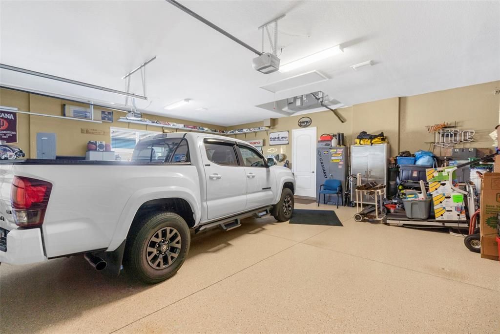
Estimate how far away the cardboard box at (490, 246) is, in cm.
276.2
